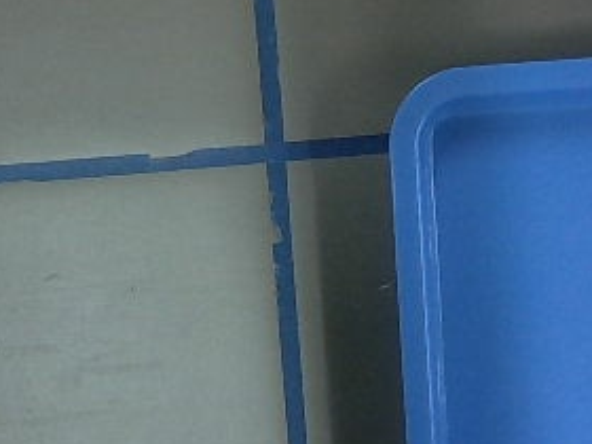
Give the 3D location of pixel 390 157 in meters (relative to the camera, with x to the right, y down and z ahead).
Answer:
(0.048, -0.033, 0.502)

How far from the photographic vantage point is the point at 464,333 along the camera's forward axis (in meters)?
0.516

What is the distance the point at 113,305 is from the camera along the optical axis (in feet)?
1.662

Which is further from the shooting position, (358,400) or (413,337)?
(358,400)

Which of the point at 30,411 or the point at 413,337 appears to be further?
the point at 30,411

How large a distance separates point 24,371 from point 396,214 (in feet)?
0.685

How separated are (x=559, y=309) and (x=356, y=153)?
0.134 m

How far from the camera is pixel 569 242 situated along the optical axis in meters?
0.511

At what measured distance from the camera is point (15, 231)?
499 millimetres

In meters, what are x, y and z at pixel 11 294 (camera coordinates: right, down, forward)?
(-0.146, 0.038, 0.503)

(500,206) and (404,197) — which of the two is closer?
(404,197)

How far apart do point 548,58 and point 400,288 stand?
0.461 feet

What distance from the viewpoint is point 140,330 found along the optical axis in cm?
50.9

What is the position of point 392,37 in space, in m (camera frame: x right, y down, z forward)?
(0.049, -0.094, 0.494)

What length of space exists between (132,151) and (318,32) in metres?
0.112

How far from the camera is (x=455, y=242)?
509 mm

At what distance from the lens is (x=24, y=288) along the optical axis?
19.82 inches

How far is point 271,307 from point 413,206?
0.094m

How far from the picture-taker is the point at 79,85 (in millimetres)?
490

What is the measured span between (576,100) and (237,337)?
21.0cm

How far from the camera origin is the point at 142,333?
1.671 feet
